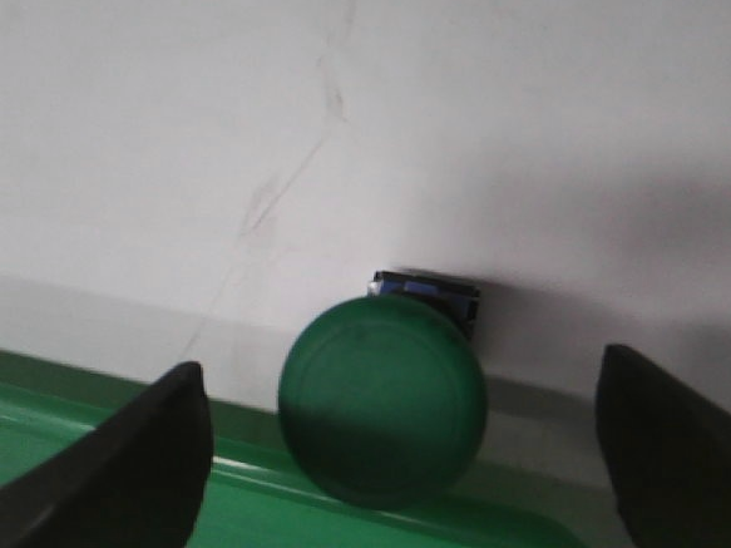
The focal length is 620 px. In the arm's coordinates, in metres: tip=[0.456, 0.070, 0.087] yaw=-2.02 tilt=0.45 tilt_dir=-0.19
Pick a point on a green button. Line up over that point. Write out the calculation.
Green button: pixel (383, 403)
Going straight down, the gripper lands at: (413, 402)
Gap right in the image ≈ -0.005 m
Gap up in the image ≈ 0.001 m
Image right, in the arm's axes = (cos(yaw), sin(yaw)) = (cos(-2.02), sin(-2.02)) = (-0.434, -0.901)
Image up, in the arm's axes = (-sin(yaw), cos(yaw)) = (0.901, -0.434)
Move = gap right × image right + gap up × image up = -0.005 × (-0.434, -0.901) + 0.001 × (0.901, -0.434) = (0.003, 0.004) m
Target = tip + move = (0.456, 0.070) + (0.003, 0.004) = (0.459, 0.074) m
Length of the move = √(0.003² + 0.004²) = 0.005 m
Lined up before moving (within 0.02 m)? 0.005 < 0.02, so yes
